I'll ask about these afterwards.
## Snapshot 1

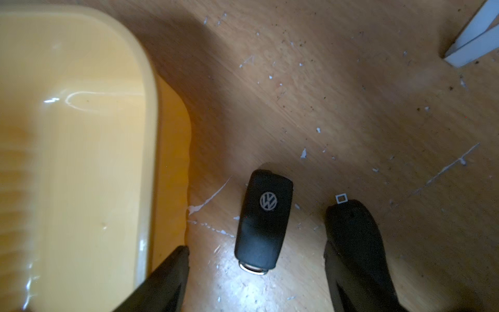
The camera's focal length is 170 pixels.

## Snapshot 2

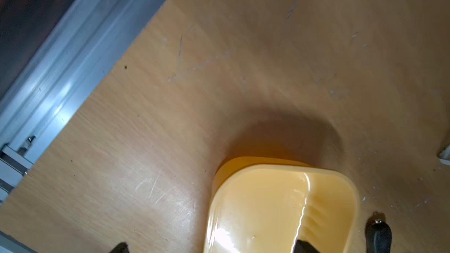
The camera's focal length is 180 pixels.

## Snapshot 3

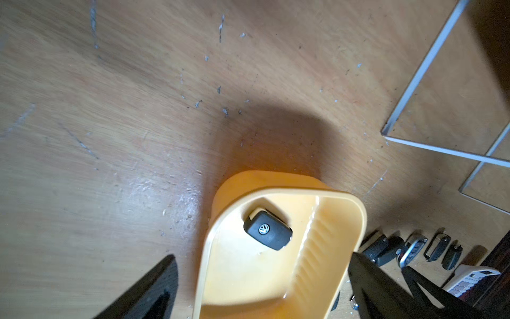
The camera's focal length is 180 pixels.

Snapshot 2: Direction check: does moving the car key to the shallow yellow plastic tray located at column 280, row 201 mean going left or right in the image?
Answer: left
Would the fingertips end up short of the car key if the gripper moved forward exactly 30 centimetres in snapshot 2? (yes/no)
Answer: No
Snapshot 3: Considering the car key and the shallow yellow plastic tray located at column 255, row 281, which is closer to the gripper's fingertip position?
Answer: car key
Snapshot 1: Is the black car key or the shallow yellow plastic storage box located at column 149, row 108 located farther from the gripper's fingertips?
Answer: shallow yellow plastic storage box
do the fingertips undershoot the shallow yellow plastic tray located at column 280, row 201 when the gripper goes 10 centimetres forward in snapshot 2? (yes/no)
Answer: Yes
